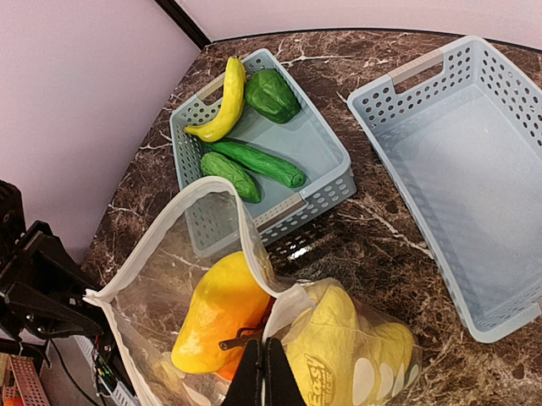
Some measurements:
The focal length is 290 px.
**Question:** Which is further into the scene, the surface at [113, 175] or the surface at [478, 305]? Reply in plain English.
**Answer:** Probably the surface at [113, 175].

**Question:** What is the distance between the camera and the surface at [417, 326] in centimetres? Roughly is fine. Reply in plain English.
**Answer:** It's roughly 26 cm from the lens.

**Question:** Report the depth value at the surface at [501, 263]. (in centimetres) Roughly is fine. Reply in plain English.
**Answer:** It's about 23 cm away.

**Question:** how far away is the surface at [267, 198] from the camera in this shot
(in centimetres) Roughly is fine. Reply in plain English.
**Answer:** Roughly 42 cm.

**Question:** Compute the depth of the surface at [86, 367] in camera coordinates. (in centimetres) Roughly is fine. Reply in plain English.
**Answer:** About 47 cm.

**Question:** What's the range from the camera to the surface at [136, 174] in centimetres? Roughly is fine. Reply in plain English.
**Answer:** Maybe 63 cm.

